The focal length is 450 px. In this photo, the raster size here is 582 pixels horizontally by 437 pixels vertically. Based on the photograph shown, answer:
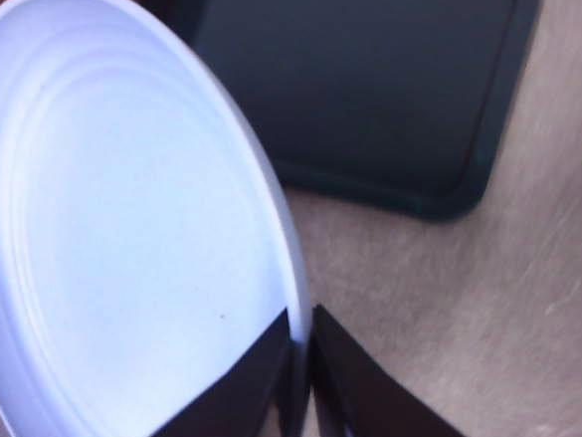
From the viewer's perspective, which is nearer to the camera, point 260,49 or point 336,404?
point 336,404

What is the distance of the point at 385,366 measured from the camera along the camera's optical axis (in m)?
0.232

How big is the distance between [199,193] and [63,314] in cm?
10.4

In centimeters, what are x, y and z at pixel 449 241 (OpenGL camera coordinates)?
(8.4, -1.2, -23.7)

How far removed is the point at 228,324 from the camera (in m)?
0.146

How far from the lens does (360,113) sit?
0.883ft

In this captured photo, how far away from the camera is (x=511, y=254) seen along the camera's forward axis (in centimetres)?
22.7

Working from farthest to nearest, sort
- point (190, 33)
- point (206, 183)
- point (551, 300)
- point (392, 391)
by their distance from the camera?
point (190, 33)
point (551, 300)
point (206, 183)
point (392, 391)

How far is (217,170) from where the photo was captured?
13.7 centimetres

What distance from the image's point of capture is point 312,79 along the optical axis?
0.285 meters

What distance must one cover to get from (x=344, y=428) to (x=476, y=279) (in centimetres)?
17.7

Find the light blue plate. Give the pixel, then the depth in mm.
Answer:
(126, 233), 171 mm

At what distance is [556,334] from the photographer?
21.3 cm

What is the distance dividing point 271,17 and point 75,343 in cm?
23.4

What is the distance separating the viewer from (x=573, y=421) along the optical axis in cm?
20.2

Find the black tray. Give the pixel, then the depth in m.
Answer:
[354, 85], 0.275 m

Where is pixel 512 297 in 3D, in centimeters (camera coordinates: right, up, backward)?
(11.0, -3.9, -22.2)

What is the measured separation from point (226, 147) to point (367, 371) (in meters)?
0.076

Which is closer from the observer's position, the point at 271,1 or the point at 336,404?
the point at 336,404
